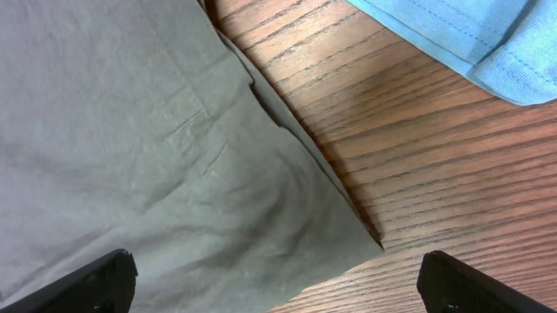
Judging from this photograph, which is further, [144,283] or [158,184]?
[144,283]

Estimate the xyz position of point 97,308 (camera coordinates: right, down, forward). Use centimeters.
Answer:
(-4.7, 3.9, 7.8)

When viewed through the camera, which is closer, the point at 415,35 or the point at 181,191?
the point at 415,35

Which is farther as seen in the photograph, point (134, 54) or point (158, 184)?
point (158, 184)

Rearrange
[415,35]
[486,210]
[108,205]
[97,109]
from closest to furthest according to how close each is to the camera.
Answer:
[415,35], [486,210], [97,109], [108,205]

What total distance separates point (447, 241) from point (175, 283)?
7.11 inches

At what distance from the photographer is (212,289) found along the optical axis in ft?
0.708

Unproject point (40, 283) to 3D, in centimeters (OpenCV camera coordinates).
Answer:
(-19.1, 10.2, 24.3)

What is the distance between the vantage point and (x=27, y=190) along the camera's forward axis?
21.8 cm

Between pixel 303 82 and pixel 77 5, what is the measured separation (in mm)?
133

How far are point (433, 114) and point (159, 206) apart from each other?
0.171 meters

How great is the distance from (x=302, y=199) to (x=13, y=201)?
0.705ft

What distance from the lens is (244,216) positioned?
0.191m

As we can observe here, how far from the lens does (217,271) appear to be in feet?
0.688

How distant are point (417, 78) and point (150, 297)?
0.754 ft

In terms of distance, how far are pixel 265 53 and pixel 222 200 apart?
3.60 inches

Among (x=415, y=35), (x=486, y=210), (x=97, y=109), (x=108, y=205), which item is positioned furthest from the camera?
(x=108, y=205)

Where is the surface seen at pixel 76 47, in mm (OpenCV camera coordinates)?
(-117, -63, 175)

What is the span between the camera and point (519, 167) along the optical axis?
0.152 metres

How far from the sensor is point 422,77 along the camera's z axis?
0.483 feet

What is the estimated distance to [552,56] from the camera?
12.3 centimetres

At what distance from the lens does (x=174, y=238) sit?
8.11 inches

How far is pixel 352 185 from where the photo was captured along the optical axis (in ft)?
0.563
